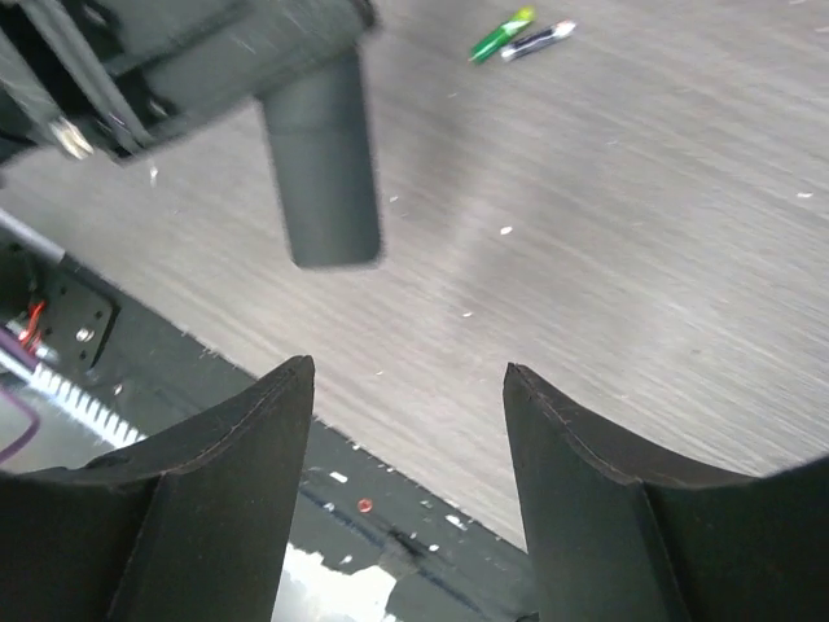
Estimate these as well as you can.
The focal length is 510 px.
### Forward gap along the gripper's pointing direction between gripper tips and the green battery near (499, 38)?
about 247 mm

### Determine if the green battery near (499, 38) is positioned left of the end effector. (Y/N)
N

